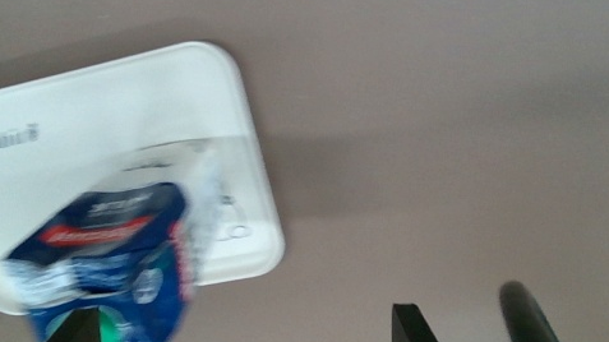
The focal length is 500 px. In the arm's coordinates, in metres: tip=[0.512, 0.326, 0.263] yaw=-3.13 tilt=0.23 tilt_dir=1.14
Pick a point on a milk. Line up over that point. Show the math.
Milk: at (110, 259)
Where the gripper would land: (292, 105)
Error right in the image ~ -0.082 m
Error up in the image ~ -0.032 m
Image right, in the arm's axes = (cos(yaw), sin(yaw)) = (cos(-3.13), sin(-3.13)) = (-1.000, -0.012)
Image up, in the arm's axes = (-sin(yaw), cos(yaw)) = (0.012, -1.000)
Move = error right * image right + error up * image up = -0.082 * (-1.000, -0.012) + (-0.032) * (0.012, -1.000) = (0.082, 0.033) m
Target = tip + move = (0.512, 0.326) + (0.082, 0.033) = (0.594, 0.359) m
Length of the move = sqrt(0.082**2 + 0.033**2) = 0.088 m
Lined up to begin with (within 0.02 m)? 0.088 >= 0.02, so no
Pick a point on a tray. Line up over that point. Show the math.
Tray: at (59, 144)
Where the gripper would land: (292, 105)
Error right in the image ~ -0.201 m
Error up in the image ~ -0.034 m
Image right, in the arm's axes = (cos(yaw), sin(yaw)) = (cos(-3.13), sin(-3.13)) = (-1.000, -0.012)
Image up, in the arm's axes = (-sin(yaw), cos(yaw)) = (0.012, -1.000)
Move = error right * image right + error up * image up = -0.201 * (-1.000, -0.012) + (-0.034) * (0.012, -1.000) = (0.201, 0.036) m
Target = tip + move = (0.512, 0.326) + (0.201, 0.036) = (0.713, 0.362) m
Length of the move = sqrt(0.201**2 + 0.036**2) = 0.204 m
Lined up to begin with (within 0.02 m)? 0.204 >= 0.02, so no
